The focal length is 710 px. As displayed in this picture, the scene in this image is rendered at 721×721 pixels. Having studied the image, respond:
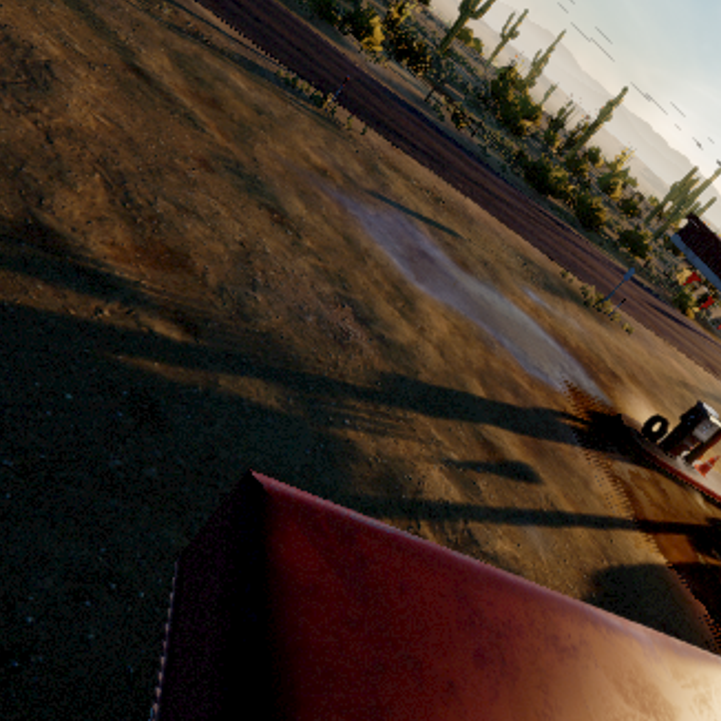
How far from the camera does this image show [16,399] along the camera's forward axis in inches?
273

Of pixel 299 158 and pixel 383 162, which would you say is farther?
pixel 383 162

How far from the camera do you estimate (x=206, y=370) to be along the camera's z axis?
29.2 feet

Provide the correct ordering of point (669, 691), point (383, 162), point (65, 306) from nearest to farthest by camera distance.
point (669, 691)
point (65, 306)
point (383, 162)

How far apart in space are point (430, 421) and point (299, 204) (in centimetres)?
594

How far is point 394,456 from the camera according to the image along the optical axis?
32.1 feet

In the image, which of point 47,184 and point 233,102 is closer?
point 47,184

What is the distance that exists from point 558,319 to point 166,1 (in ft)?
44.0

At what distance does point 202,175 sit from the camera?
516 inches

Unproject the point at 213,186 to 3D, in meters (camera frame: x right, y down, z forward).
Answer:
(-2.47, -2.98, 13.03)

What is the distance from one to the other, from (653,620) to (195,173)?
10733 mm

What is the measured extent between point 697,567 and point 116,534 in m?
11.8

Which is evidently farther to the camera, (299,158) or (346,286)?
(299,158)

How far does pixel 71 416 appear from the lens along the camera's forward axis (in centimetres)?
714

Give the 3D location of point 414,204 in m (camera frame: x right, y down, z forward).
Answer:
(1.61, -4.32, 20.13)

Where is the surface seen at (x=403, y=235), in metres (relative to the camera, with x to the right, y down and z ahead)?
(1.14, -3.03, 17.62)

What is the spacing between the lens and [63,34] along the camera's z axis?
46.1 feet

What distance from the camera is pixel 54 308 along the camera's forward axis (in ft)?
27.0

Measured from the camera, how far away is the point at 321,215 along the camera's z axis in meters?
15.2

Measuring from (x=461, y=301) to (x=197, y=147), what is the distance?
21.3ft

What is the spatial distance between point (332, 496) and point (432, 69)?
4080 cm

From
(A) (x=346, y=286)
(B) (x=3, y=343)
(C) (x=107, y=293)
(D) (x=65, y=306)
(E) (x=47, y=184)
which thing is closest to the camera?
(B) (x=3, y=343)

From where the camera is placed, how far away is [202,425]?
26.5 feet
